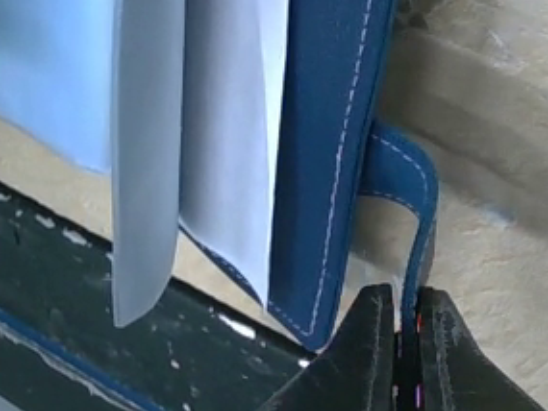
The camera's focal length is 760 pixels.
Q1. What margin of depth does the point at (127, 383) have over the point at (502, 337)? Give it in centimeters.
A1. 11

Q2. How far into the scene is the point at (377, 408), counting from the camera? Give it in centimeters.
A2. 9

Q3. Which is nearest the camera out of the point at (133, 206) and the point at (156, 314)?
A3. point at (133, 206)

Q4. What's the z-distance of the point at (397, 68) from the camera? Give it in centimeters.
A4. 16

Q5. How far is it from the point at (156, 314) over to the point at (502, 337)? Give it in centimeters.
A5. 12

